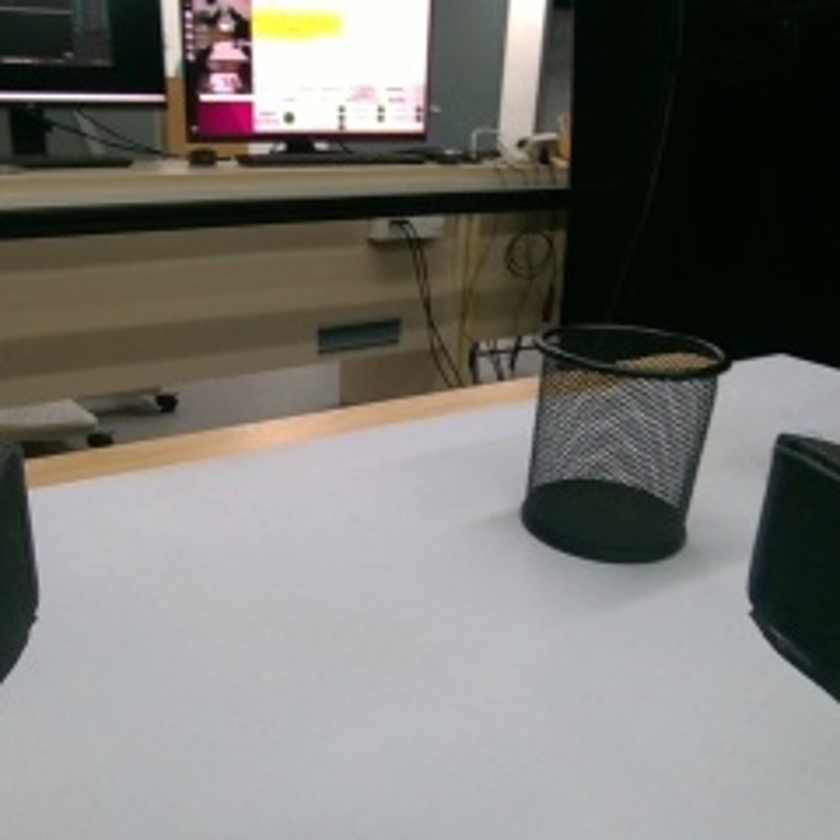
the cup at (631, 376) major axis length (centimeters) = 12.5
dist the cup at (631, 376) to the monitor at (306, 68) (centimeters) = 167.0
